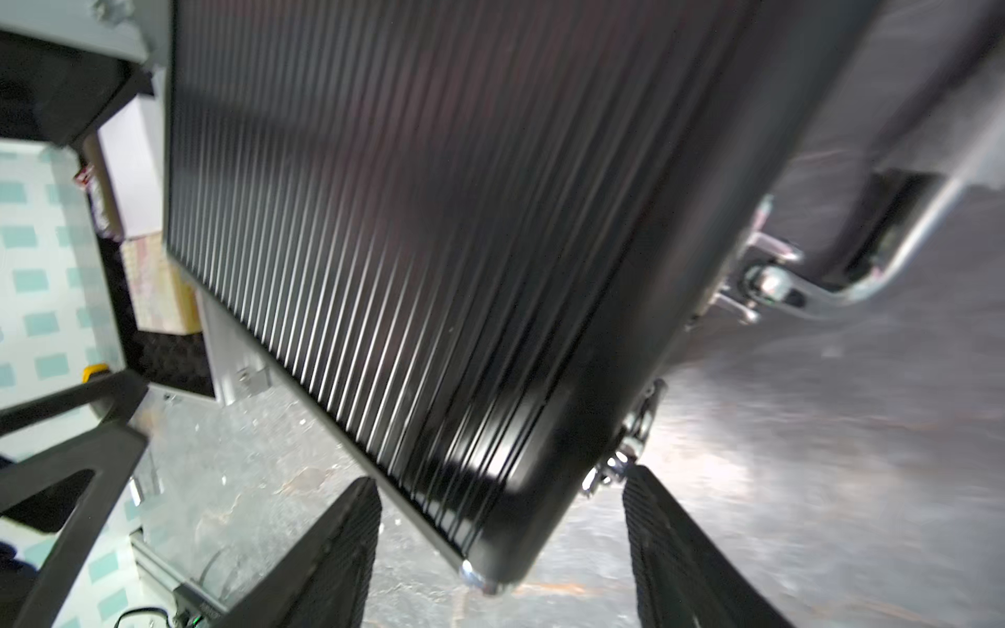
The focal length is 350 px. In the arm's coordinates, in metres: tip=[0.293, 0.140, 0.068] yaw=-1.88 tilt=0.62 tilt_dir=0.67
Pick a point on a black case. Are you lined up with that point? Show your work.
Black case: pixel (434, 245)
Where the gripper would land if lowered straight down: (569, 418)
Error right in the picture ≈ -0.018 m
Error up in the picture ≈ 0.064 m
Picture right, in the arm's axes = (cos(yaw), sin(yaw)) = (cos(-1.88), sin(-1.88)) = (-0.304, -0.953)
Picture up, in the arm's axes = (-sin(yaw), cos(yaw)) = (0.953, -0.304)
Move = error right · picture right + error up · picture up = -0.018 · (-0.304, -0.953) + 0.064 · (0.953, -0.304) = (0.066, -0.002) m
New position = tip + move = (0.293, 0.140) + (0.066, -0.002) = (0.359, 0.138) m
Length of the move = √(0.066² + (-0.002)²) = 0.066 m
Lined up (within 0.02 m)? 0.066 ≥ 0.02, so no
